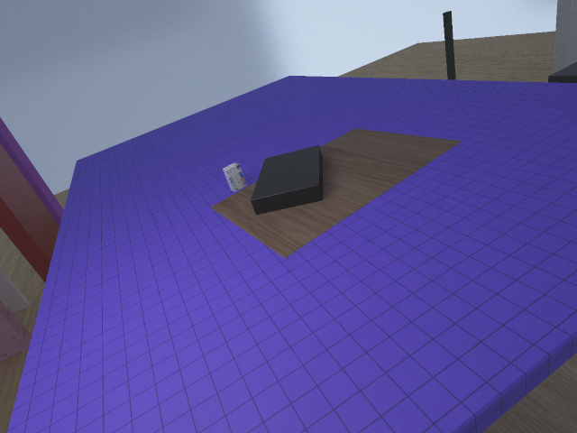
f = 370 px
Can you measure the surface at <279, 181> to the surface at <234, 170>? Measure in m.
about 0.134 m
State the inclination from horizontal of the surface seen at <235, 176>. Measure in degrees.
about 90 degrees
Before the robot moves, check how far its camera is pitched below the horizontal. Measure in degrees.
about 29 degrees
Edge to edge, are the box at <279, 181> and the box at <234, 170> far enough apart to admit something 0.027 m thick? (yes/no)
yes
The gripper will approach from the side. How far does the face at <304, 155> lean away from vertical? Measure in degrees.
about 90 degrees
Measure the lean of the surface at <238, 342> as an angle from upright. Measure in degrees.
about 90 degrees
